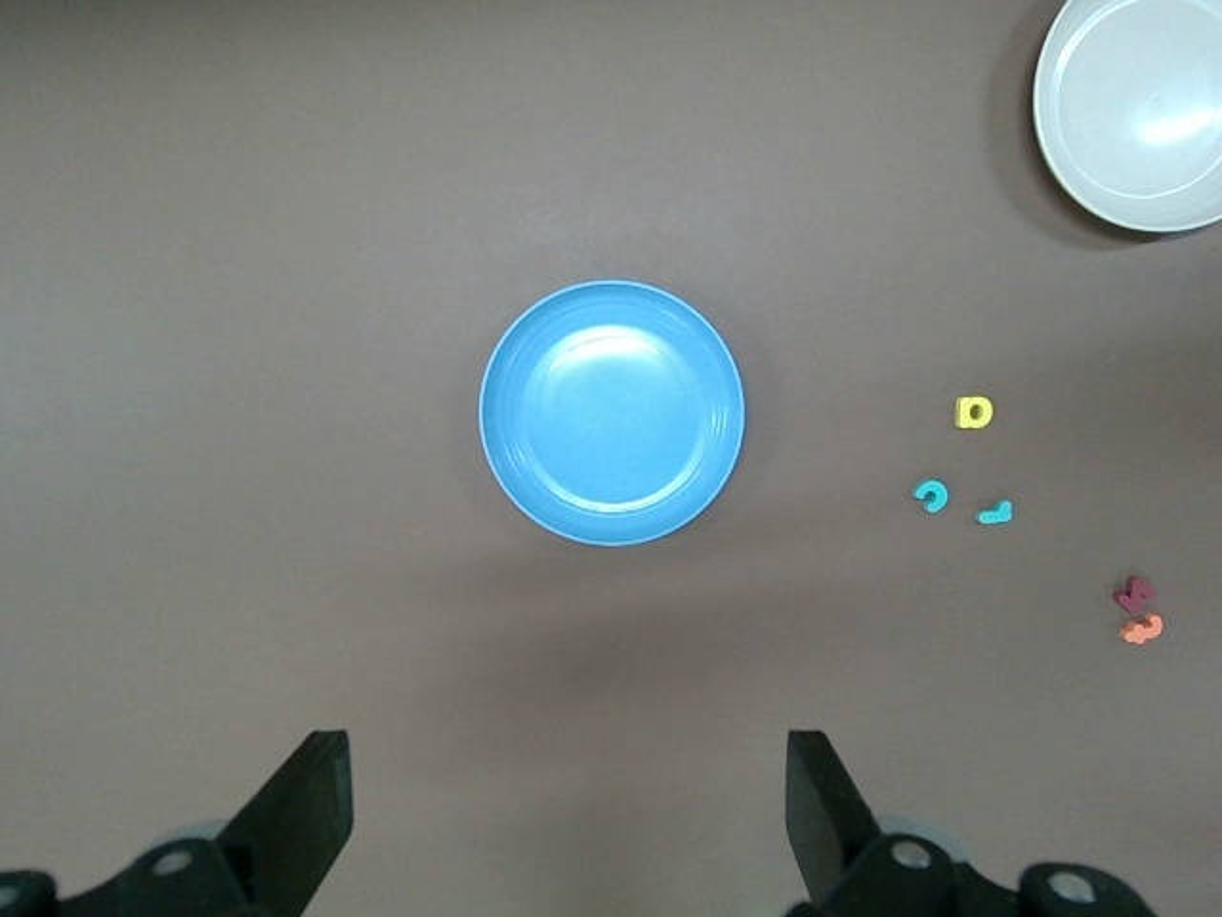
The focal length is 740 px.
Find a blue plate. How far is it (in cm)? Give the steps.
Location: (613, 415)
Opposite edges: (518, 319), (706, 507)
Size in pixels = √((706 - 518)² + (507 - 319)²) = 266 px
Physical size ≈ 19.8 cm
Depth = focal length × physical size / size in pixels = 740 × 19.8 / 266 = 55.1 cm
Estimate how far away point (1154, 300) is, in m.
0.561
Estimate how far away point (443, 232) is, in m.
0.559
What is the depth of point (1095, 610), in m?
0.591
